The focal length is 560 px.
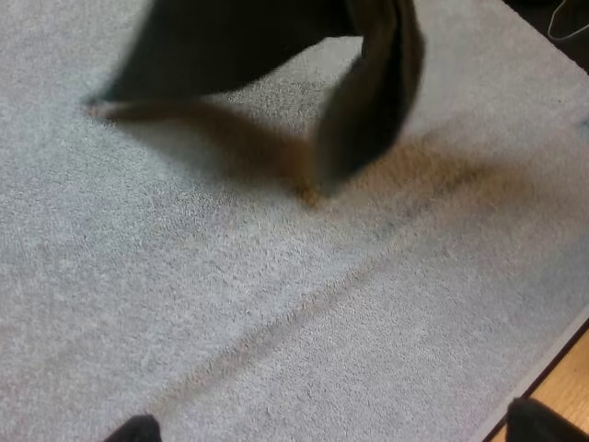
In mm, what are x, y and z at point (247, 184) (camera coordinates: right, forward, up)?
(-44, 416, 34)

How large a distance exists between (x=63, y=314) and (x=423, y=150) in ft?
0.993

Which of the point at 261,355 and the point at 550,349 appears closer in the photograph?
the point at 261,355

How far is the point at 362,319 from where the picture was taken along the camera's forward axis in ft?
1.258

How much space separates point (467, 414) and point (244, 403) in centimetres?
14.7

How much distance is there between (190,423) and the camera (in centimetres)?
32.5

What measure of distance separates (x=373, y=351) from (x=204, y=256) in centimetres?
13.0

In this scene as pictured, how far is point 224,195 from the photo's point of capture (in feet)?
1.338

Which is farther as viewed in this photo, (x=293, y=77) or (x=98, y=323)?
(x=293, y=77)

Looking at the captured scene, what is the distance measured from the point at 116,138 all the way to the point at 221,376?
7.58 inches

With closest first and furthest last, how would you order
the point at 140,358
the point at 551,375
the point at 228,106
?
the point at 140,358 → the point at 551,375 → the point at 228,106

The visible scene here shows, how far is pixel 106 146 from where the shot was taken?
0.409m

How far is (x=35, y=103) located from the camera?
1.356 feet

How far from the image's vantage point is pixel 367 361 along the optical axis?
370 millimetres

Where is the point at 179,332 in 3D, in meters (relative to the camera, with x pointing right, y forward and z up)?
(-0.079, 0.350, -0.064)

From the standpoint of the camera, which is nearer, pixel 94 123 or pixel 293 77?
pixel 94 123

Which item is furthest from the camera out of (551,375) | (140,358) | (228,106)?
(228,106)

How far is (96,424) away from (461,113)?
1.260ft

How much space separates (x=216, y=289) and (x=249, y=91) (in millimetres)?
181

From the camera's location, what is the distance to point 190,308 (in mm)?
360

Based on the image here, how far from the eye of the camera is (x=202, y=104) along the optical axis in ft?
1.465

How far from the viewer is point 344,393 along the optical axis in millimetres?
355

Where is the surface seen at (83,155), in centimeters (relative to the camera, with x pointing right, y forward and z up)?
(-15.8, 40.1, 5.4)
